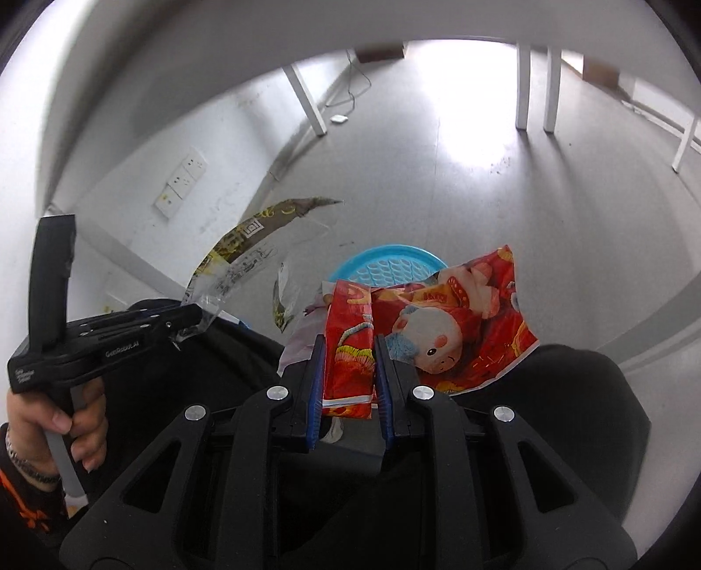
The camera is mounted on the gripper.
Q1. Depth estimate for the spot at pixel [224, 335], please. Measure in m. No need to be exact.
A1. approx. 0.31 m

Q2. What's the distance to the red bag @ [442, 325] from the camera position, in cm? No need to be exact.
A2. approx. 14 cm

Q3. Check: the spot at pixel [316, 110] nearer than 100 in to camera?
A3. yes

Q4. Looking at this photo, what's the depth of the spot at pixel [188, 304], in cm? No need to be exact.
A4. approx. 20 cm

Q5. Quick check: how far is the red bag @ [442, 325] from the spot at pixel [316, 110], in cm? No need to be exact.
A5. approx. 133 cm

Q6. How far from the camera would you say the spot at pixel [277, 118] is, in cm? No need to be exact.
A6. approx. 109 cm

